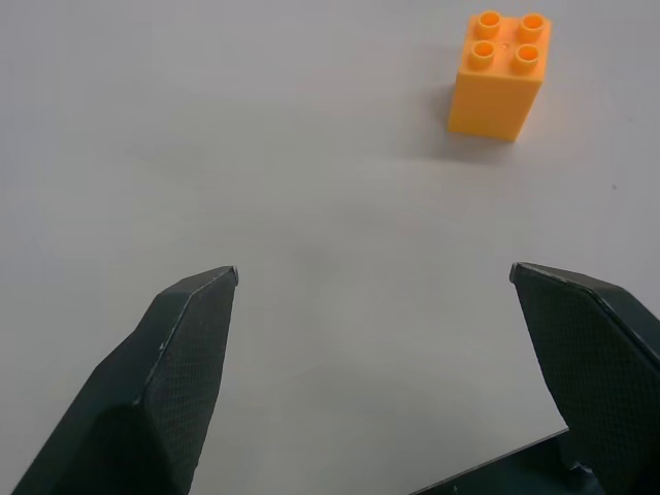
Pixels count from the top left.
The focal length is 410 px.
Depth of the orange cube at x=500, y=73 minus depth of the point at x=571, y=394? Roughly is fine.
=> Looks like 3 inches.
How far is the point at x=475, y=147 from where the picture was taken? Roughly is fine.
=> It's 7 inches away.
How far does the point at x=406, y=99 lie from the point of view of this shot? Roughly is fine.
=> It's about 8 inches away.
